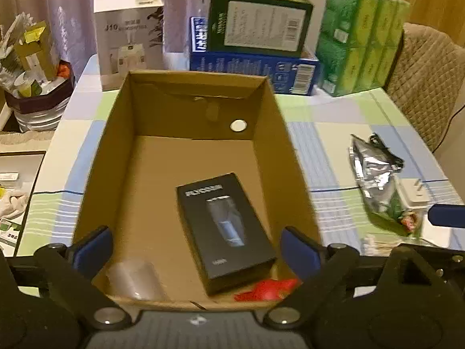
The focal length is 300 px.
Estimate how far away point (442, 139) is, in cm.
89.5
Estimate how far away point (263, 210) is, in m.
0.413
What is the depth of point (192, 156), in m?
0.485
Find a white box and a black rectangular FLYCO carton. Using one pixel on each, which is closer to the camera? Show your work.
White box: pixel (128, 20), depth ≈ 51.0 cm
Black rectangular FLYCO carton: pixel (233, 251), depth ≈ 30.1 cm
Compare the depths: 30.1 < 51.0
Closer to the camera: black rectangular FLYCO carton
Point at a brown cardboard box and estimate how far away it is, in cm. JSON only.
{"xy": [168, 134], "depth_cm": 50.7}
